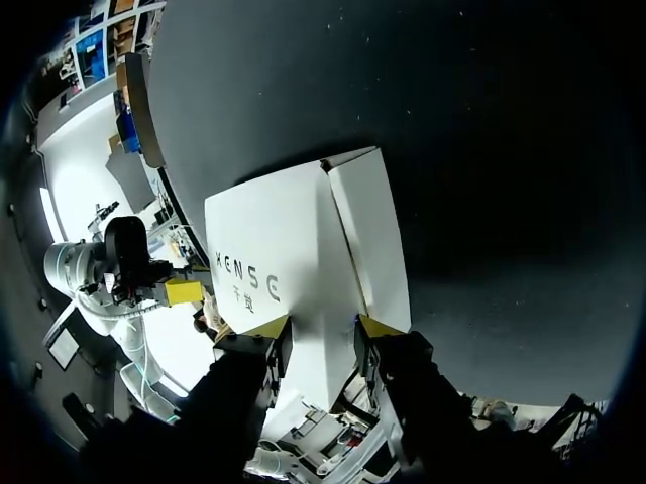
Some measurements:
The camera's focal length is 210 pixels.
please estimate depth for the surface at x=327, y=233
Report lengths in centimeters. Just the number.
9.5
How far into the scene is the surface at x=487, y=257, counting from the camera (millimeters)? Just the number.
86
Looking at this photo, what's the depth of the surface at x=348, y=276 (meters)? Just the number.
0.104
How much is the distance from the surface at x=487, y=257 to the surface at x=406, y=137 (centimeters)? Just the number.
7.3
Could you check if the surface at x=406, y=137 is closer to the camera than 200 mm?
Yes.
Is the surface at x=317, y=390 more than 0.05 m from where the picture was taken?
Yes.
